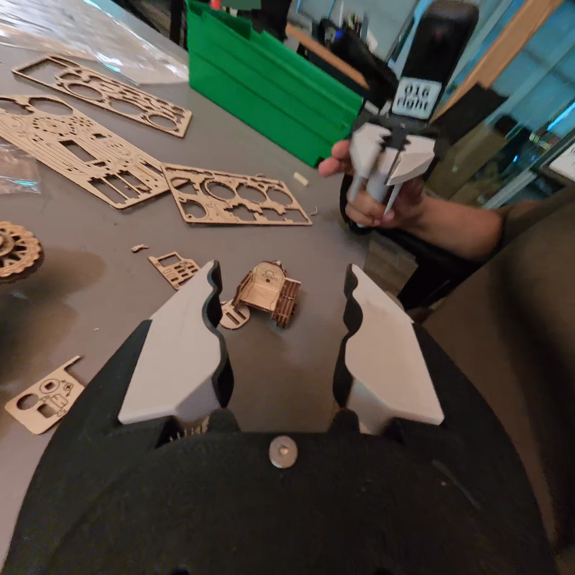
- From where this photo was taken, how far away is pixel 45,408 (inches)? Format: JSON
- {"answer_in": 4.6}
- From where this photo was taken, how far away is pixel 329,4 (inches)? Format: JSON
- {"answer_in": 195.9}
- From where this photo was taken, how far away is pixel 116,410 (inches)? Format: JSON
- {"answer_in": 2.4}
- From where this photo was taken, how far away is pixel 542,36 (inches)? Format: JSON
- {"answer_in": 159.0}
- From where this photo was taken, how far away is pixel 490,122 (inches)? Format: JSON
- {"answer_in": 185.0}
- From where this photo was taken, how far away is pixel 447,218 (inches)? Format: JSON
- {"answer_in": 14.2}
